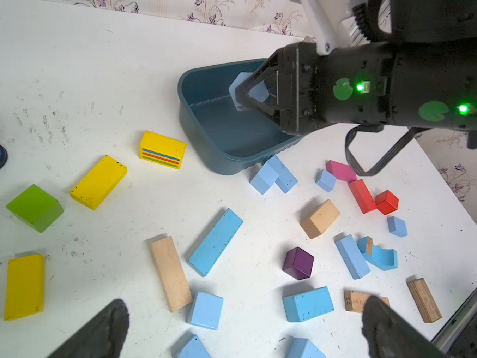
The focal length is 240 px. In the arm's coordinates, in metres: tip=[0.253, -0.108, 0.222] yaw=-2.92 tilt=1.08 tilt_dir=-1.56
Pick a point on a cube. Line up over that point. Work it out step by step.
Cube: at (205, 311)
Going straight down, the gripper lands at: (179, 327)
Offset right in the image ≈ 0.022 m
Offset up in the image ≈ 0.013 m
Image right, in the arm's axes = (cos(yaw), sin(yaw)) = (cos(-2.92), sin(-2.92)) = (-0.976, -0.220)
Image up, in the arm's axes = (-sin(yaw), cos(yaw)) = (0.220, -0.976)
Move = offset right × image right + offset up × image up = 0.022 × (-0.976, -0.220) + 0.013 × (0.220, -0.976) = (-0.019, -0.018) m
New position = tip + move = (0.253, -0.108) + (-0.019, -0.018) = (0.234, -0.126) m
Distance to move = √((-0.019)² + (-0.018)²) = 0.026 m
Lined up before moving (within 0.02 m)? 0.026 ≥ 0.02, so no
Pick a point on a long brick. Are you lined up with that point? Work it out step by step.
Long brick: at (215, 241)
Going straight down, the gripper lands at: (179, 327)
Offset right in the image ≈ 0.031 m
Offset up in the image ≈ 0.089 m
Image right, in the arm's axes = (cos(yaw), sin(yaw)) = (cos(-2.92), sin(-2.92)) = (-0.976, -0.220)
Image up, in the arm's axes = (-sin(yaw), cos(yaw)) = (0.220, -0.976)
Move = offset right × image right + offset up × image up = 0.031 × (-0.976, -0.220) + 0.089 × (0.220, -0.976) = (-0.011, -0.094) m
New position = tip + move = (0.253, -0.108) + (-0.011, -0.094) = (0.242, -0.202) m
Distance to move = √((-0.011)² + (-0.094)²) = 0.095 m
Lined up (within 0.02 m)? 0.095 ≥ 0.02, so no
